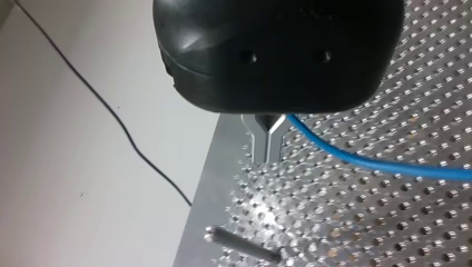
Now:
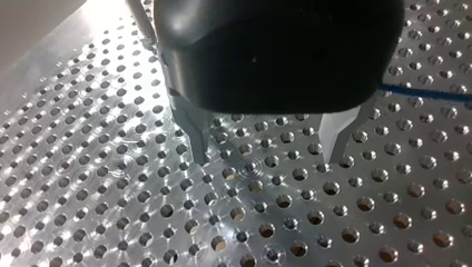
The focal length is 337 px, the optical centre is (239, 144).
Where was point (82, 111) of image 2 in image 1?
out of view
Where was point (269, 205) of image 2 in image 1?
out of view
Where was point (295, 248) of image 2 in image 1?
out of view
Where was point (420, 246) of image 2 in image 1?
out of view
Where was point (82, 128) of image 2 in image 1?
out of view
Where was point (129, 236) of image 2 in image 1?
out of view
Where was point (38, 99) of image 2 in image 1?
out of view
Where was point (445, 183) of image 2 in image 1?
out of view
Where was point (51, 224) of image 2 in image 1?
out of view
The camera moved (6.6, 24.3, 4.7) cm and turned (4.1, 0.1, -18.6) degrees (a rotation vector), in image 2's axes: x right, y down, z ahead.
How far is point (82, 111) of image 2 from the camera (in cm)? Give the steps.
Match in image 1: out of view, so can't triangulate
Depth ≈ 27.0 cm
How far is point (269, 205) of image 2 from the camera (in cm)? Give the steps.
Match in image 1: out of view, so can't triangulate
Depth ≈ 19.9 cm
